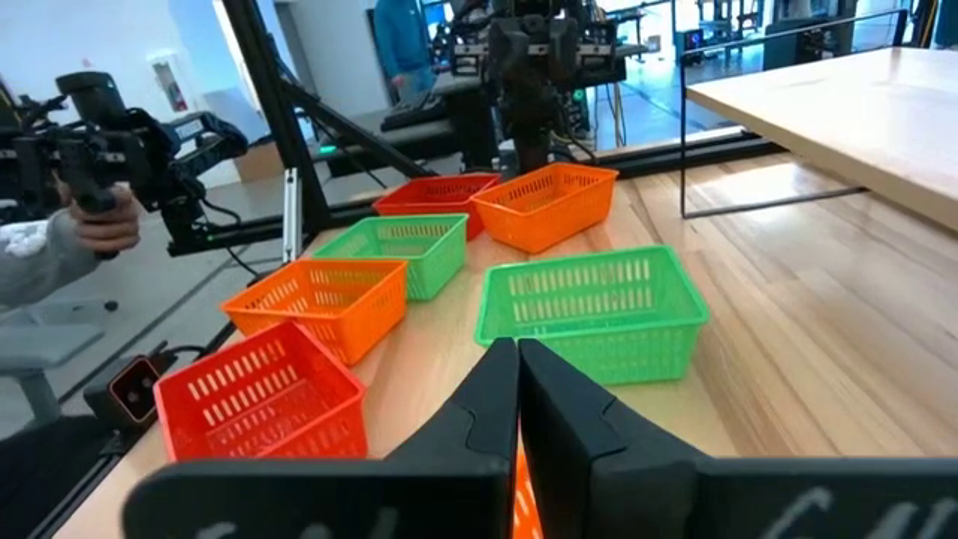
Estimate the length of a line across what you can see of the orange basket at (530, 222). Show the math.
True span ≈ 15.7 cm
Edge pixels: (488, 230), (613, 180)
Span in the image = √((613 − 488)² + (230 − 180)²) = 135 px
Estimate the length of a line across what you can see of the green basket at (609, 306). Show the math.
True span ≈ 14.8 cm
Edge pixels: (477, 328), (707, 309)
Span in the image = √((707 − 477)² + (328 − 309)²) = 231 px
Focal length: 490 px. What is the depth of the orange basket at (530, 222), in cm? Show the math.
Depth = focal length × true span / span in the image = 490 × 15.7 / 135 = 57.0 cm
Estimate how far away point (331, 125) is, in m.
0.729
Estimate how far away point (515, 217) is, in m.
0.533
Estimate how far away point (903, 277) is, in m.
0.381
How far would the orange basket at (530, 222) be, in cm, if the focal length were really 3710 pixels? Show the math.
Depth = focal length × true span / span in the image = 3710 × 15.7 / 135 = 431.5 cm
